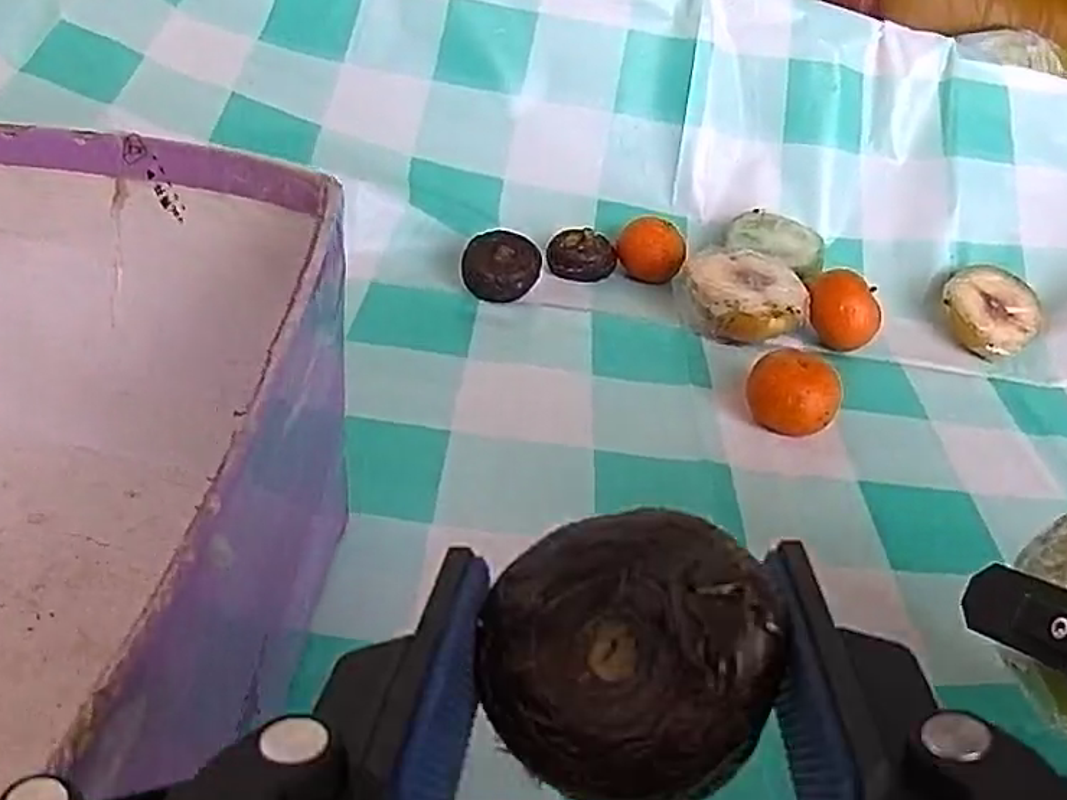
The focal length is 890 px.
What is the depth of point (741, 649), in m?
0.101
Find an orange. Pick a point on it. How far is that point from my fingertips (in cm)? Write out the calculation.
Where the fingertips would meet: pixel (627, 586), depth ≈ 13.1 cm
Orange: pixel (789, 391), depth ≈ 37.4 cm
Forward = object depth - fingertip depth = 37.4 - 13.1 = 24.3 cm
Right of the fingertips ≈ 6.8 cm
Down from the fingertips ≈ -1.9 cm
Distance = sqrt(forward^2 + right^2 + down^2) = sqrt(24.3^2 + 6.8^2 + (-1.9)^2) = 25.3 cm
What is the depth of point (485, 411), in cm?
36.1
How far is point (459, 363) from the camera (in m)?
0.389
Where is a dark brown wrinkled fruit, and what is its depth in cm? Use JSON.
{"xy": [629, 665], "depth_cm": 10.0}
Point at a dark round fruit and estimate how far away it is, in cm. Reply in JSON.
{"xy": [501, 268], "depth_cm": 43.5}
